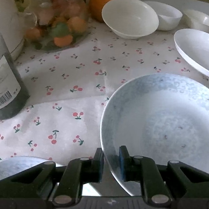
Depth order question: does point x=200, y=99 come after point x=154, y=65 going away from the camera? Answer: no
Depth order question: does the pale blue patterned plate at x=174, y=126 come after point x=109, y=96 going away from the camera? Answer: no
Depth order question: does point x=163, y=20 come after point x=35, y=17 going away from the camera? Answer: yes
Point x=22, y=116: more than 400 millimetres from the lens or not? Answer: no
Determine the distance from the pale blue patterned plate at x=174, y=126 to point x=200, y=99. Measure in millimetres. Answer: 61
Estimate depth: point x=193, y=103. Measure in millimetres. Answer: 206
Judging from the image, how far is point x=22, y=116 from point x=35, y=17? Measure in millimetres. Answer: 166
